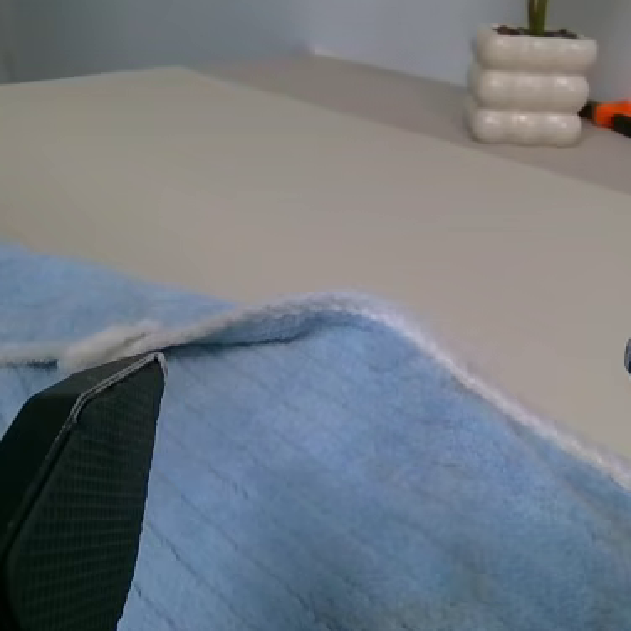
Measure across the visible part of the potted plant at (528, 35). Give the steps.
Real size ≈ 8.5 cm
Edge pixels: (479, 33), (590, 39)
Apparent size = √((590 − 479)² + (39 − 33)²) = 111 px
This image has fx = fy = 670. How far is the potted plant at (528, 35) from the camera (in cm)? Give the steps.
Distance from the camera = focal length × real size ÷ apparent size = 670 × 8.5 ÷ 111 = 51.3 cm
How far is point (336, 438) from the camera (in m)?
0.203
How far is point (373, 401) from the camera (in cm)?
21.9
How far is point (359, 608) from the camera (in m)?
0.149
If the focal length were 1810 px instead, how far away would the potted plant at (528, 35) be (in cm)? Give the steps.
Distance from the camera = focal length × real size ÷ apparent size = 1810 × 8.5 ÷ 111 = 138.6 cm
